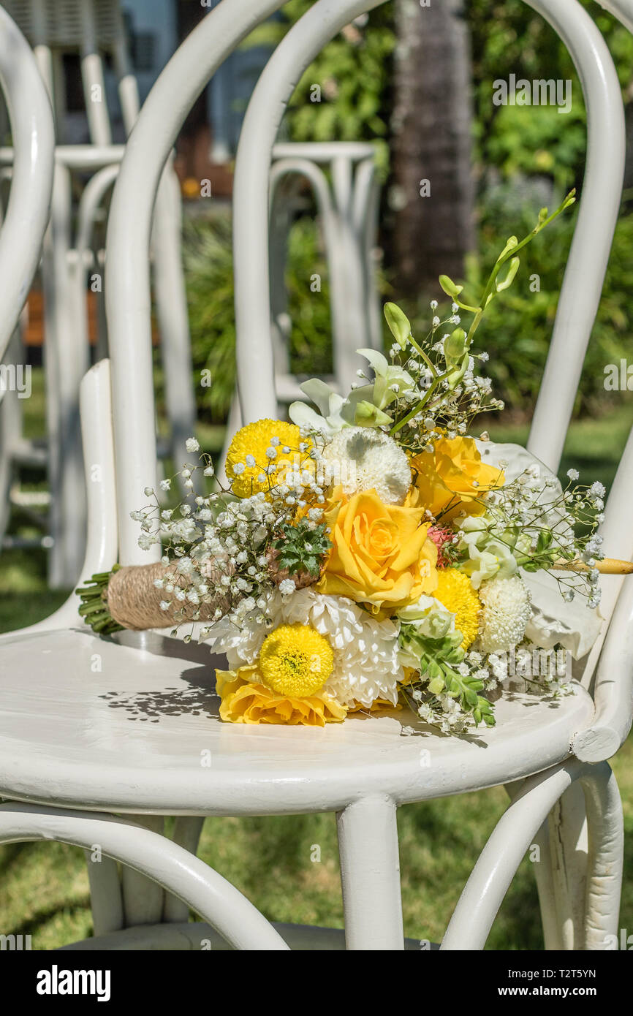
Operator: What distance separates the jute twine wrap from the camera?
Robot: From the viewpoint of this photo, the jute twine wrap is 113 centimeters away.
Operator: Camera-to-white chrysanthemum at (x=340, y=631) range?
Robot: In this image, the depth of the white chrysanthemum at (x=340, y=631) is roughly 99 centimeters.
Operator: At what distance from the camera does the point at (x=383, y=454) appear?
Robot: The point at (x=383, y=454) sits 102 centimeters from the camera.
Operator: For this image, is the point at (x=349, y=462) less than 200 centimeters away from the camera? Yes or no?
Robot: Yes
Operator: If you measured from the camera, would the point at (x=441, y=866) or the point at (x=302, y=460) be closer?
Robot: In the depth comparison of the point at (x=441, y=866) and the point at (x=302, y=460), the closer one is the point at (x=302, y=460).
